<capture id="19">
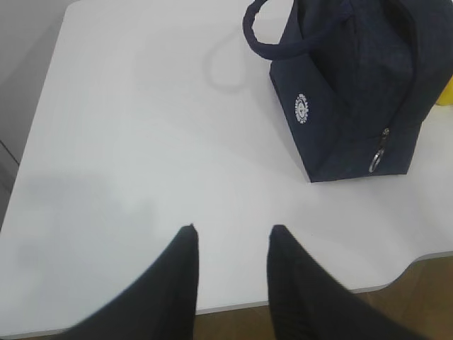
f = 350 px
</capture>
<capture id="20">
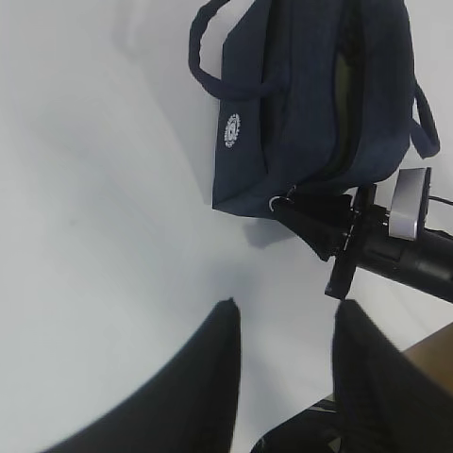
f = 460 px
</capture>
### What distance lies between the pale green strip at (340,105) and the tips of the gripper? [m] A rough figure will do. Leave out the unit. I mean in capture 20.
0.21

